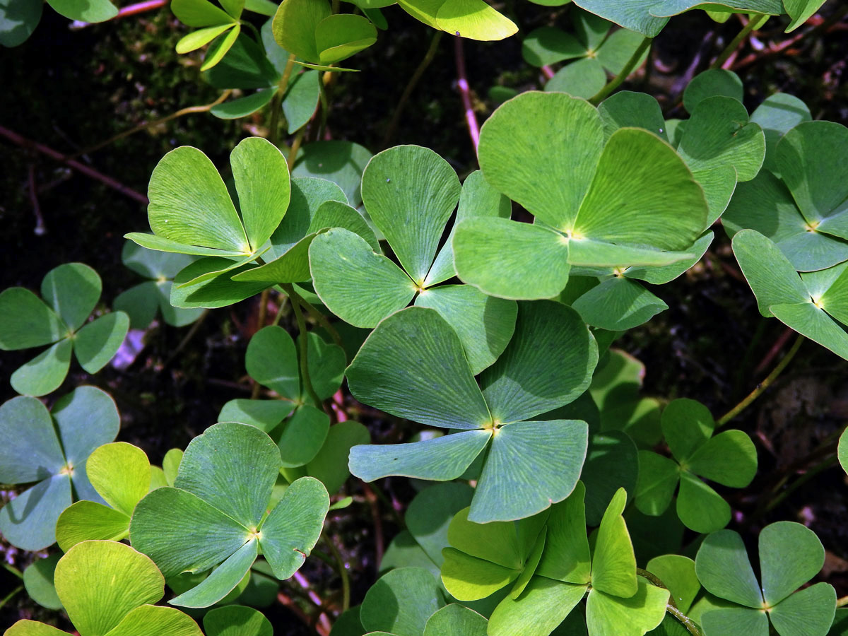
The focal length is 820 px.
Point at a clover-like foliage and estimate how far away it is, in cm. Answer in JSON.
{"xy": [574, 201], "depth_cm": 9.3}
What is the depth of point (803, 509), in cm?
13.9
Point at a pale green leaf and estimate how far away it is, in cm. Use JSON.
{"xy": [418, 372], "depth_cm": 9.5}
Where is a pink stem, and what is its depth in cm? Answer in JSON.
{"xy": [466, 94], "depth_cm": 14.5}
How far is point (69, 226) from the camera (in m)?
0.154
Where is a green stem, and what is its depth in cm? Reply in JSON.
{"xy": [302, 343], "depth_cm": 11.3}
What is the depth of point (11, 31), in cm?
13.2
